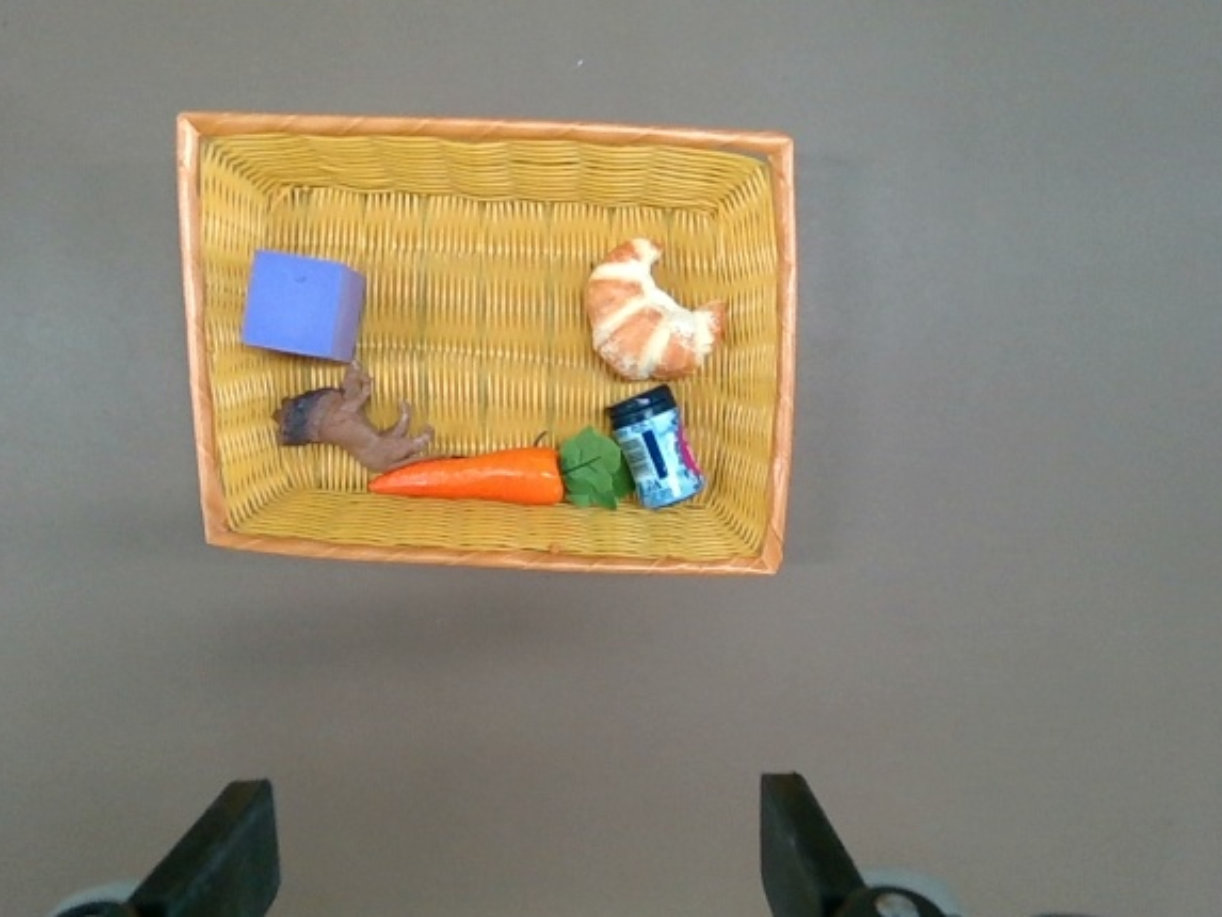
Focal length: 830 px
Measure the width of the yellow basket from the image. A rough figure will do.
approx. 39 centimeters
